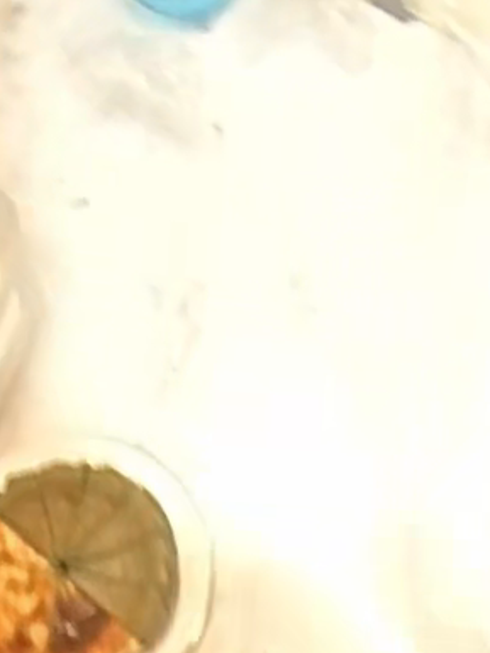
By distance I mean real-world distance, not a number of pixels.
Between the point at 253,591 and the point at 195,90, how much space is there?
41.7 cm

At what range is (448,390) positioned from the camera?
0.779 m

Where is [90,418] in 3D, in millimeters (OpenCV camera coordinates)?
(-114, 69, 786)

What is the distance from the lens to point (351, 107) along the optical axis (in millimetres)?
887

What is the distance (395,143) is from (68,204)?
275 millimetres

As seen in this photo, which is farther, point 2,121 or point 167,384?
point 2,121

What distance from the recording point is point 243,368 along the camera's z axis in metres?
0.798

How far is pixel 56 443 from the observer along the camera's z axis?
0.772 meters

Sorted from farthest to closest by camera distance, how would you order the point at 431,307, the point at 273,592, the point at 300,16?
the point at 300,16 → the point at 431,307 → the point at 273,592

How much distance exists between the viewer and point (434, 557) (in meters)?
0.724

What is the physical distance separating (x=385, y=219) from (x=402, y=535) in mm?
258

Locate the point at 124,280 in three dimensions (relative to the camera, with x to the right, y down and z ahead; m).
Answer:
(-0.095, -0.036, 0.843)

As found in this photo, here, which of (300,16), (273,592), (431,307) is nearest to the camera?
(273,592)

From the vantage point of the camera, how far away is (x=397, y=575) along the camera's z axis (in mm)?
722

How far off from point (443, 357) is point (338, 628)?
0.715 ft

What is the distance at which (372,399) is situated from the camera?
2.556 feet

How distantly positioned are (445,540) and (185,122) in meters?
0.404

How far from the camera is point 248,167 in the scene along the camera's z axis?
86.9cm

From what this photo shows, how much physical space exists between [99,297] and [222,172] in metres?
0.146

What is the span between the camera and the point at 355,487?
2.466ft

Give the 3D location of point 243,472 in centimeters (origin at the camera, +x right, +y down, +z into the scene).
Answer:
(-0.1, 10.6, 76.0)
